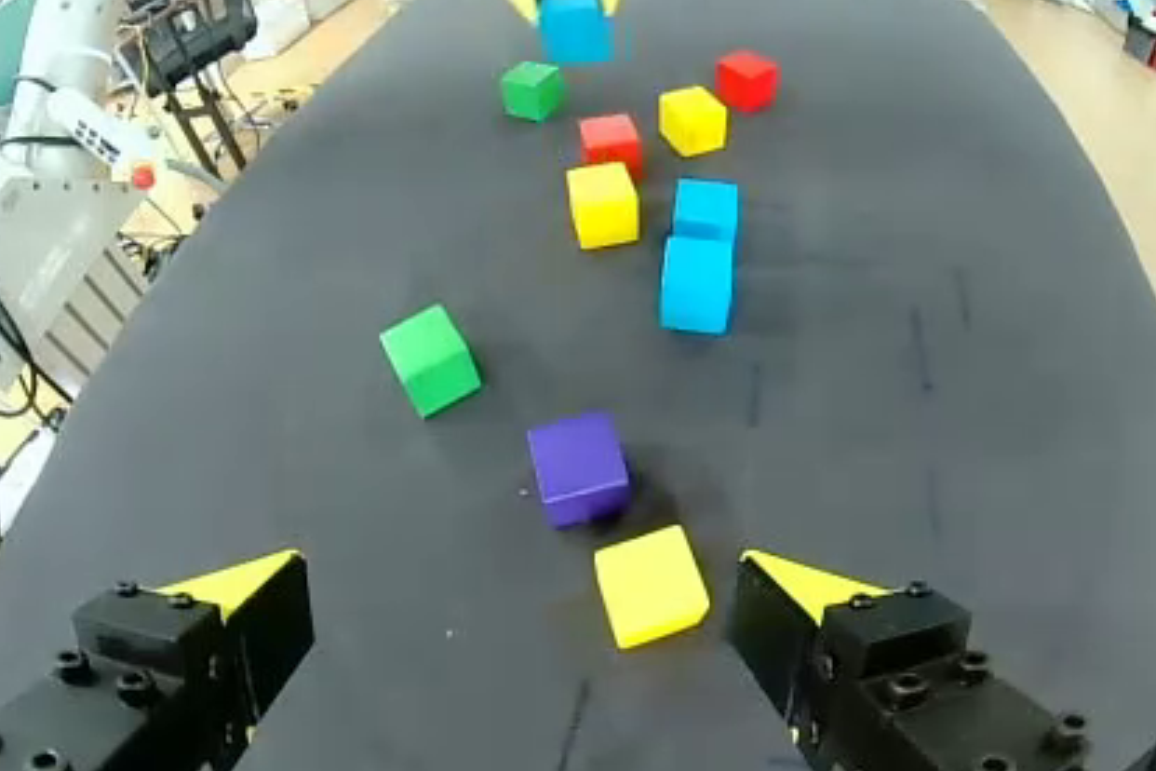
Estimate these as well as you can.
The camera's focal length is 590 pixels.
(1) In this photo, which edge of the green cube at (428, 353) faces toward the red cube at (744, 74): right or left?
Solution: Right
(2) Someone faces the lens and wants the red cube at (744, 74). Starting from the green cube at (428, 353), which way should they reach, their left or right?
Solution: Left
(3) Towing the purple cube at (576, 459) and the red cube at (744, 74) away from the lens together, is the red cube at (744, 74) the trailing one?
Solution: No
